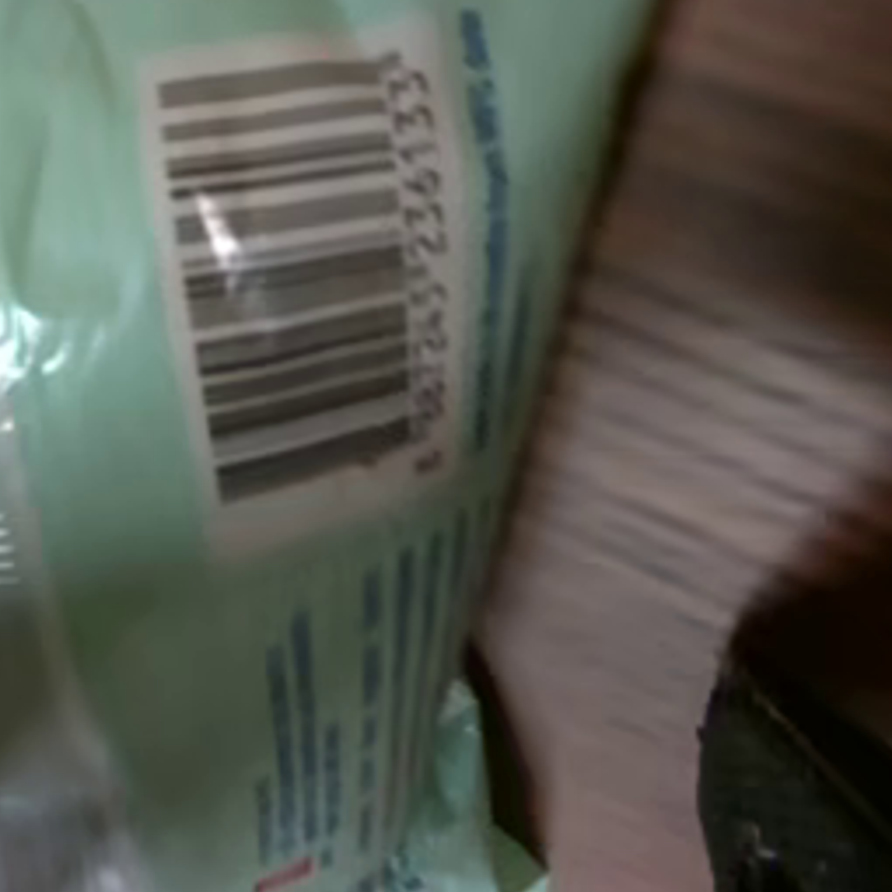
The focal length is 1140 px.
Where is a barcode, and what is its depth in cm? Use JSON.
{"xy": [302, 162], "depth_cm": 6.0}
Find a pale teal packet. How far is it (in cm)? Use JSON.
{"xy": [117, 64], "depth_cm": 5.9}
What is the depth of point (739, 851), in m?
0.09
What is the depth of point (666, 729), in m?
0.10
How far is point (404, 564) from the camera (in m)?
0.07
